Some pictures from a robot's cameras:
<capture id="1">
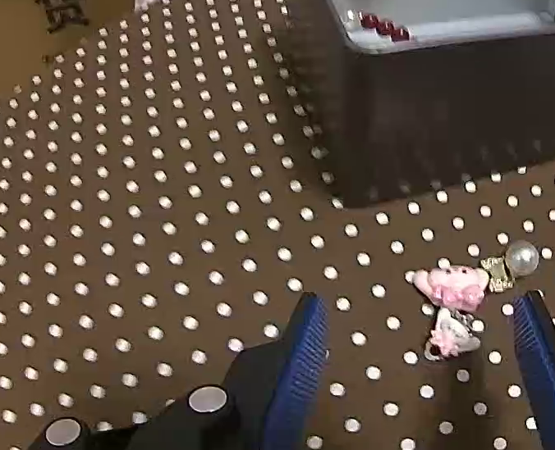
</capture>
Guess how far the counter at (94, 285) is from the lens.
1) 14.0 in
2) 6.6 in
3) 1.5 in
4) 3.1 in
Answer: 2)
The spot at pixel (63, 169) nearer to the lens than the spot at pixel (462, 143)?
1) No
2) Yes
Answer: 1)
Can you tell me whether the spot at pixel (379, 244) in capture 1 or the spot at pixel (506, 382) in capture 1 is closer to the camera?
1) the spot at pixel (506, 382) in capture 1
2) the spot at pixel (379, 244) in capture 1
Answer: 1)
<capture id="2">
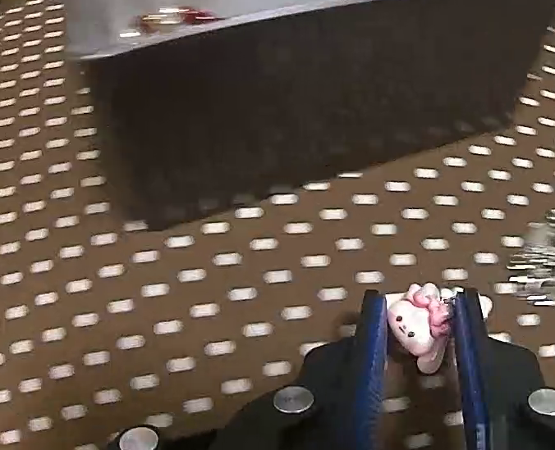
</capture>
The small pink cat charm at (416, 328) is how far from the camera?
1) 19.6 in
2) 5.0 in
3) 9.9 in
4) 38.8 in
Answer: 2)
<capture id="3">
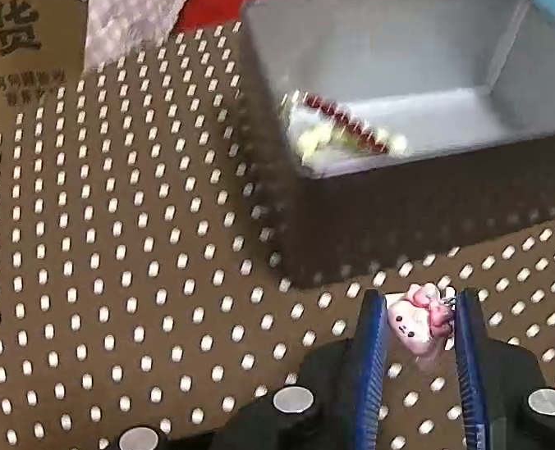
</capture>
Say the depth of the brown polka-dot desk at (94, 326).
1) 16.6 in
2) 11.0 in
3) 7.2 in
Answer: 3)
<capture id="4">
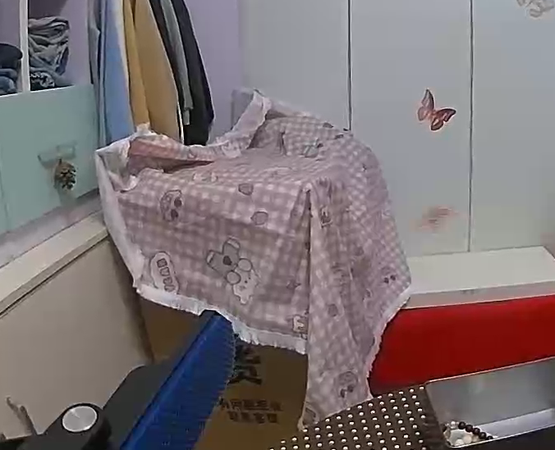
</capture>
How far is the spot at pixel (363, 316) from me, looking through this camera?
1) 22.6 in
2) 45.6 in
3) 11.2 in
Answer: 2)
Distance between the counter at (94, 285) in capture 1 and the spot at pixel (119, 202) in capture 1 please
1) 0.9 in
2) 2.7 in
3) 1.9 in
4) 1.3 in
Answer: 4)
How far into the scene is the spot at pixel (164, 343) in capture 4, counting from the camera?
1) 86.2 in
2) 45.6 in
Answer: 2)
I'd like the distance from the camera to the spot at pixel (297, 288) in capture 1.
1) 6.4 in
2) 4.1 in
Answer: 1)
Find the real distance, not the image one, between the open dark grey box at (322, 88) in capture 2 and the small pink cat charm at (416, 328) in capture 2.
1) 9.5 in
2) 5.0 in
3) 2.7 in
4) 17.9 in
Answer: 3)
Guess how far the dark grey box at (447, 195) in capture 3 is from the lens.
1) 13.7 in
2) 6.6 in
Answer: 2)
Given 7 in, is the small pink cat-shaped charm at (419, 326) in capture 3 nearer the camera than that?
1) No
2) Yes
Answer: 2)
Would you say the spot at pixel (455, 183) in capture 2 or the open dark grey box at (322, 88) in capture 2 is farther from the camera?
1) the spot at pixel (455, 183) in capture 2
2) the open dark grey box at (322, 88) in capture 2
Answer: 1)
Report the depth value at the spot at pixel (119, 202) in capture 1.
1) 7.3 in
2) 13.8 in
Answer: 1)
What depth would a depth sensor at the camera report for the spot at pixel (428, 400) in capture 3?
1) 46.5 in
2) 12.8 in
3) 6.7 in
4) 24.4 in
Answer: 3)
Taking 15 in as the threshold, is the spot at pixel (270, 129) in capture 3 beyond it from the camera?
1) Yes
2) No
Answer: 2)
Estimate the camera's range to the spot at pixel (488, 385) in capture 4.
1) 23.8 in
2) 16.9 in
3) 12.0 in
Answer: 2)
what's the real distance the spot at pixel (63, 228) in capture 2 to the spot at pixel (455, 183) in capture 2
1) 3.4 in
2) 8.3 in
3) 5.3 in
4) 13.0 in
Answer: 3)
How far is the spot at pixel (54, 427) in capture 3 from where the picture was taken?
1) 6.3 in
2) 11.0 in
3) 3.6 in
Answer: 1)
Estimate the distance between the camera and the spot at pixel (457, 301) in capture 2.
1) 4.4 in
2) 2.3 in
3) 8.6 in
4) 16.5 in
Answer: 1)
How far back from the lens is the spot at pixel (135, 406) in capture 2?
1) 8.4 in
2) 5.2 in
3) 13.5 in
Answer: 2)
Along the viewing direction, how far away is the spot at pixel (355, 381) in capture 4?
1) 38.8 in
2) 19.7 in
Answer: 1)
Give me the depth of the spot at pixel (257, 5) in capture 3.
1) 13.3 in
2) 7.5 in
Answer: 2)
